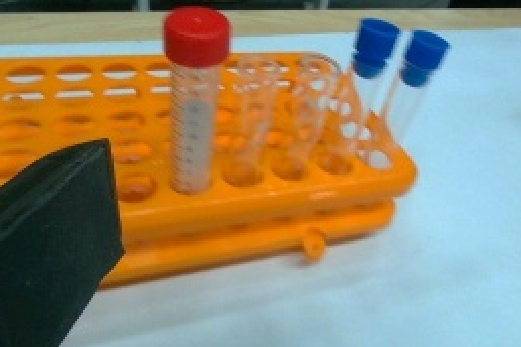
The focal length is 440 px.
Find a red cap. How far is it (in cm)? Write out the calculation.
Position in the image: (195, 25)
Opposite edges: (165, 36), (230, 36)
Apparent span = 230 − 165 = 65 px
True span ≈ 2.0 cm
Distance from the camera = focal length × true span / apparent span = 440 × 2.0 / 65 = 13.5 cm
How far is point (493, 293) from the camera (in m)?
0.227
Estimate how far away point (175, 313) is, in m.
0.190
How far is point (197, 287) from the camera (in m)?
0.202
